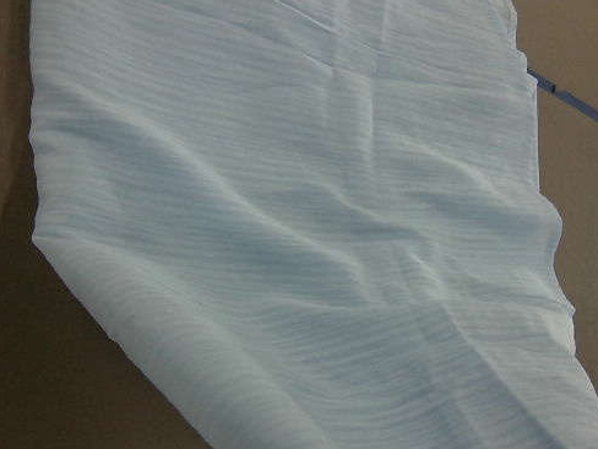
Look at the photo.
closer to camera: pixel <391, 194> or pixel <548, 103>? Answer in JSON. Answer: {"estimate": "pixel <391, 194>"}
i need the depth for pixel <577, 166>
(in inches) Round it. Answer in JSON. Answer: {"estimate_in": 18}
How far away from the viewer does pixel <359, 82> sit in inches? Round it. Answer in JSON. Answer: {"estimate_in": 14}
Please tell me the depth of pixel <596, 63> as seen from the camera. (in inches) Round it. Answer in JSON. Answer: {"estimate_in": 19}
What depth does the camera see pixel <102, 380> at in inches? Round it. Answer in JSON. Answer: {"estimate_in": 11}
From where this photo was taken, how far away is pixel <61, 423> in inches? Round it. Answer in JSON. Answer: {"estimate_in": 11}
